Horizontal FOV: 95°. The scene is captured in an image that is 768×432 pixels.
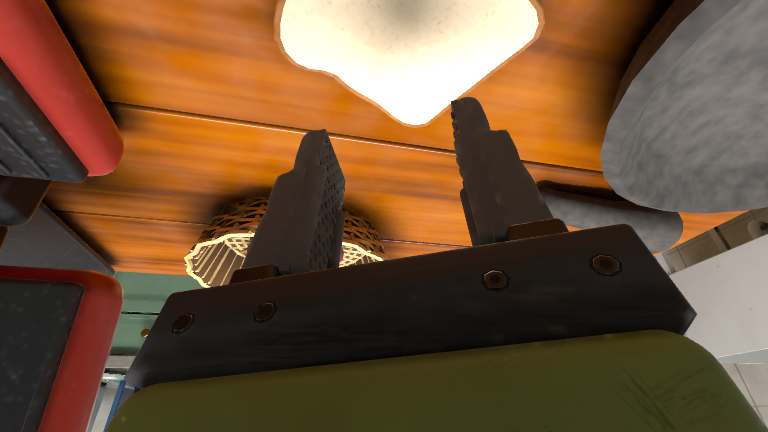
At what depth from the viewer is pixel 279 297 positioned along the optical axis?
70 mm

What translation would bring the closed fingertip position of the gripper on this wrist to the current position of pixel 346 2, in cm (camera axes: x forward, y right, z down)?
(1.5, -2.2, -7.0)

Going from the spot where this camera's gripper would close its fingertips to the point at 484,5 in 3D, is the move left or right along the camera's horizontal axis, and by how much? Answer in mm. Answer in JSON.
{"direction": "right", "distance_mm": 44}

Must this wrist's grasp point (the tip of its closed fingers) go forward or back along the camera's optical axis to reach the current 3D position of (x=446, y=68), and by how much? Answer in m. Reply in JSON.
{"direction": "forward", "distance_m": 0.047}

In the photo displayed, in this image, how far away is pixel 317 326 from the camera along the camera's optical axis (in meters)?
0.062

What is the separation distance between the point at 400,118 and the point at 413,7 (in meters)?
0.070

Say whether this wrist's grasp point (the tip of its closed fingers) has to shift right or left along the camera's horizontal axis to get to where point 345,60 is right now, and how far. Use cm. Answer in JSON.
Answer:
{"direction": "left", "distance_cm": 2.5}

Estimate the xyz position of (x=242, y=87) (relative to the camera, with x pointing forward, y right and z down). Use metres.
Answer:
(0.221, -0.089, -0.081)

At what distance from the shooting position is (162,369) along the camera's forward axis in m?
0.063

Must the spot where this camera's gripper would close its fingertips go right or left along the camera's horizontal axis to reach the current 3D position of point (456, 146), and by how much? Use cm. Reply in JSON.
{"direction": "right", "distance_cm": 2.0}

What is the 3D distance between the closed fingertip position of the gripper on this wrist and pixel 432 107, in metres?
0.084

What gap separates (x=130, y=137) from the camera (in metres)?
0.256

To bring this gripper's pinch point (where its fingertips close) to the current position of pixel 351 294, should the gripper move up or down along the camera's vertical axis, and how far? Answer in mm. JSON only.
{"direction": "down", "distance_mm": 45}

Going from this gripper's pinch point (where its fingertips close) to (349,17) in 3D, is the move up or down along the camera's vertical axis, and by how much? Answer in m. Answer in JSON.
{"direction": "up", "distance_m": 0.066}

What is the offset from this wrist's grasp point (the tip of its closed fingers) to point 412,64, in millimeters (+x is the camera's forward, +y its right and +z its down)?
(44, 12, -53)

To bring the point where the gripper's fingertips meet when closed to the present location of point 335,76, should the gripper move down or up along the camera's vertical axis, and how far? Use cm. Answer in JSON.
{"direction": "up", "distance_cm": 4.9}

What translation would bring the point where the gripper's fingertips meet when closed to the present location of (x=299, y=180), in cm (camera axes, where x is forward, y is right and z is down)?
(-3.2, -3.2, 1.9)

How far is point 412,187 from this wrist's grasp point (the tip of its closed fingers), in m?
0.167

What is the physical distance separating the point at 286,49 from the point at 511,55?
0.396 ft

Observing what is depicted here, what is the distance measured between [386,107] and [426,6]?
0.210ft
